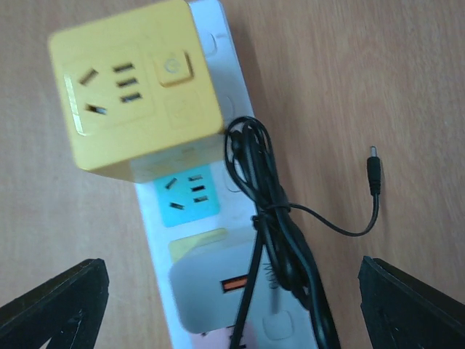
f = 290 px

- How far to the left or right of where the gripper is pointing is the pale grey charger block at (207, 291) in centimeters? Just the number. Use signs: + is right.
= -0.9
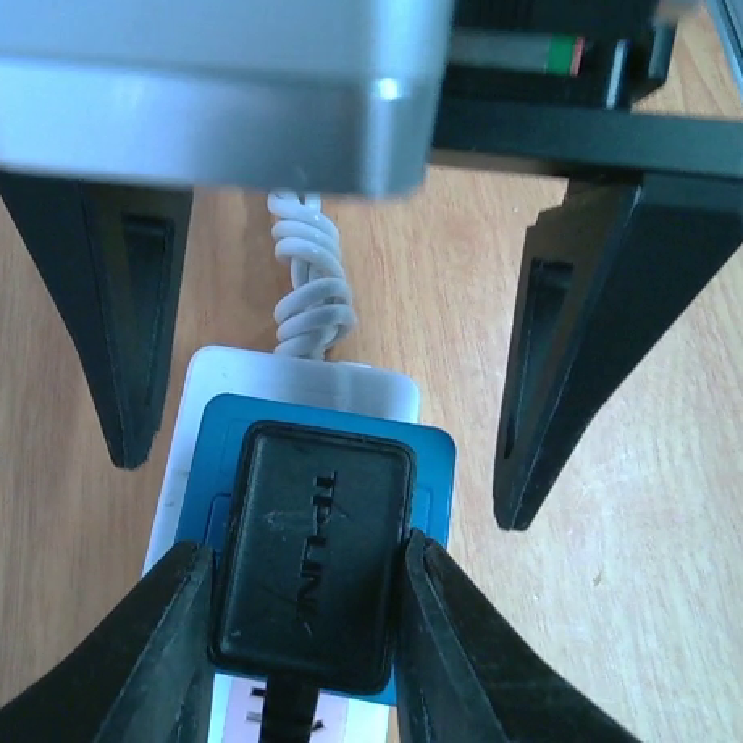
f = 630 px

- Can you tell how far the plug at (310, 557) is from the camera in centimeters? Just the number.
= 8.9
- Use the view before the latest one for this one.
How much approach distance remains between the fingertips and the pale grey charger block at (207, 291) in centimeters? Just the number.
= 0.6
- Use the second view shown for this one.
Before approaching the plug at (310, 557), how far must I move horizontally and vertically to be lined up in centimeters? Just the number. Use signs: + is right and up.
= +0.1, +0.7
